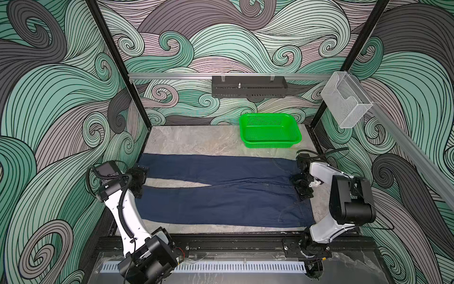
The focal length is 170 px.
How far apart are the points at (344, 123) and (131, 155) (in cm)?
119.0
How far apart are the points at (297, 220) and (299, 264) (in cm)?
17.5
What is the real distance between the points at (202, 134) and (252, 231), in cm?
68.0
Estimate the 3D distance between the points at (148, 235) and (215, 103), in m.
0.894
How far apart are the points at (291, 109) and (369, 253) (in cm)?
85.3
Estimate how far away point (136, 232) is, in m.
0.412
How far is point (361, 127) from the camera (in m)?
0.859
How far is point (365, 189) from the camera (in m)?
0.483
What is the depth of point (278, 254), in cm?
73.7
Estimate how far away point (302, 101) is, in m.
1.149
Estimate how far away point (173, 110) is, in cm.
119.1
